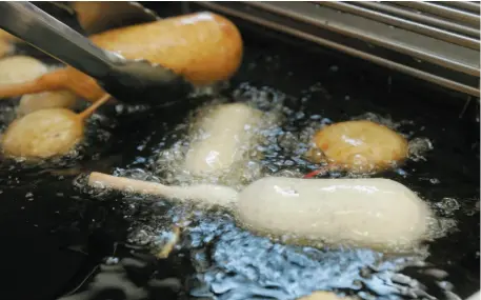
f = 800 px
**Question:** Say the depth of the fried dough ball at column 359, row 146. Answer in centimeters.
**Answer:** About 43.3 cm.

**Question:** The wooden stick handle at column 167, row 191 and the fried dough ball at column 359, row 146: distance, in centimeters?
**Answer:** roughly 10.6 cm

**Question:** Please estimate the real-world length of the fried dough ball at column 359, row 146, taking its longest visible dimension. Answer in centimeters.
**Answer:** Roughly 5.1 cm.

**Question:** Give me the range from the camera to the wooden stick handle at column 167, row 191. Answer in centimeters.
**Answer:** That's 41.4 cm.

